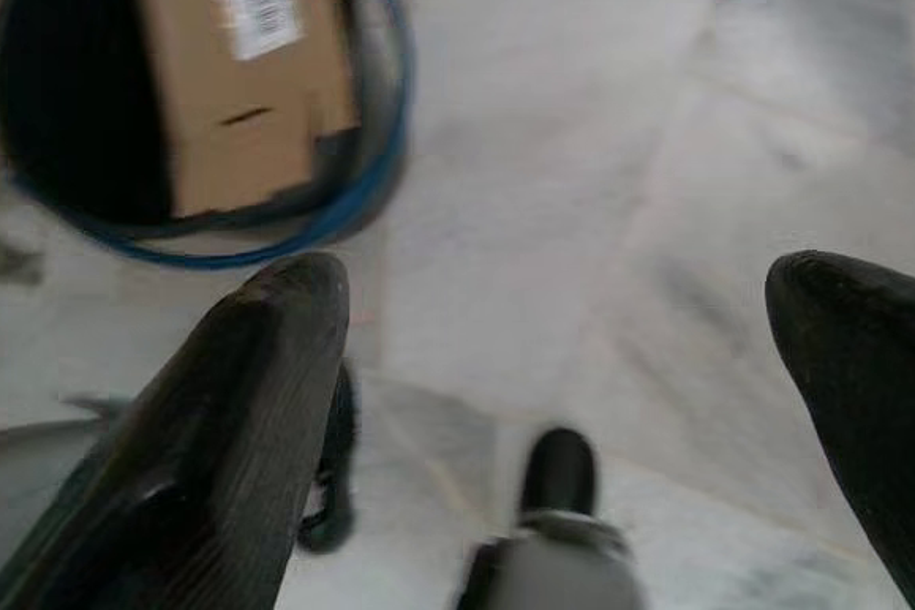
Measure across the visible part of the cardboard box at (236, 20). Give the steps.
Actual size: about 12.6 cm
Endpoints: (147, 37), (337, 1)
Apparent size = sqrt((337 - 147)^2 + (37 - 1)^2) = 193 px
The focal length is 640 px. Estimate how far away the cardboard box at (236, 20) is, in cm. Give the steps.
Distance from the camera = focal length * actual size / apparent size = 640 * 12.6 / 193 = 41.8 cm
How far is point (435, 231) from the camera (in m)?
0.661
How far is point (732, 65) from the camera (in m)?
0.637
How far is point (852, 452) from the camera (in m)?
0.080
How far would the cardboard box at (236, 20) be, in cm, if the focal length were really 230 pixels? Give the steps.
Distance from the camera = focal length * actual size / apparent size = 230 * 12.6 / 193 = 15.0 cm
